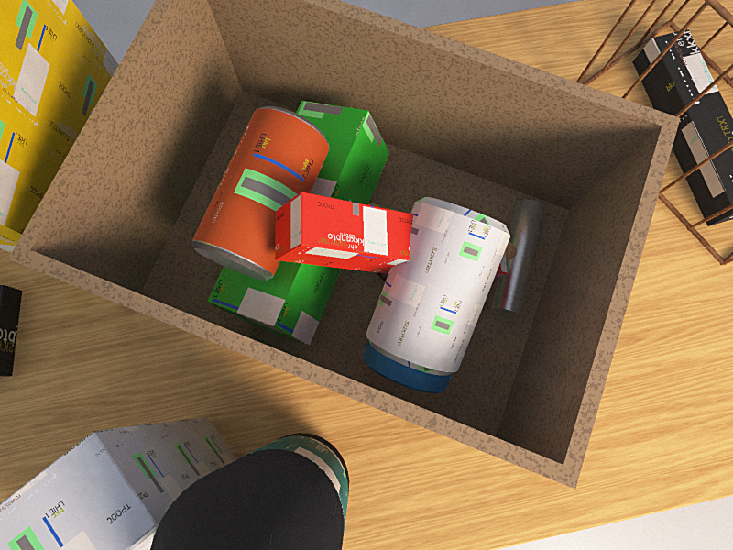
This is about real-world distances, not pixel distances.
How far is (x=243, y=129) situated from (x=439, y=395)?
0.331 metres

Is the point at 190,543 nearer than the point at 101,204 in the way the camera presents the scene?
Yes

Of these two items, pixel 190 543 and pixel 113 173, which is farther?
pixel 113 173

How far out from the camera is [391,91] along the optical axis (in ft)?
1.473

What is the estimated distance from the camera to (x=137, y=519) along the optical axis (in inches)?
10.45

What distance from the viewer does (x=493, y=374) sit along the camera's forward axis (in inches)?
19.23

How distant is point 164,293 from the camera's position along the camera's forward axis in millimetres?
502

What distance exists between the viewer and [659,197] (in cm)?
53.0

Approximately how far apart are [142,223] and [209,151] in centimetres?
11.4

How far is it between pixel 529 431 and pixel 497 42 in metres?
0.412

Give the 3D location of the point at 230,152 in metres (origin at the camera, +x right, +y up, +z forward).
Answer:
(-0.139, 0.125, 0.536)

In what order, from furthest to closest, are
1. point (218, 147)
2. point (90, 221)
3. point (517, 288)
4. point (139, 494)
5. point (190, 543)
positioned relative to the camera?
point (218, 147) → point (517, 288) → point (90, 221) → point (139, 494) → point (190, 543)

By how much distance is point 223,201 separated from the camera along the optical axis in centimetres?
38.1

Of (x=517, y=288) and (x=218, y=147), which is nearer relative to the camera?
(x=517, y=288)

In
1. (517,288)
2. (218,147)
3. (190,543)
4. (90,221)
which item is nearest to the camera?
(190,543)

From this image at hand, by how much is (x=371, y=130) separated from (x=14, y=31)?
26.8 centimetres

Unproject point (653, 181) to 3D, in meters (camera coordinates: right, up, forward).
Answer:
(0.194, 0.063, 0.354)

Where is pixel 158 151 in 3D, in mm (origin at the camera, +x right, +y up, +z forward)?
(-175, 103, 440)

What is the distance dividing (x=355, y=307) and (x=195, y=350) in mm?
155

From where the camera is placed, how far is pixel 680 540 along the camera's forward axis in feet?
3.338

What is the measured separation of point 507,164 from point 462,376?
0.202 meters

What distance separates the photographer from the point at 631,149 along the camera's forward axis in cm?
40.0

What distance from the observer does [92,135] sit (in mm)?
357
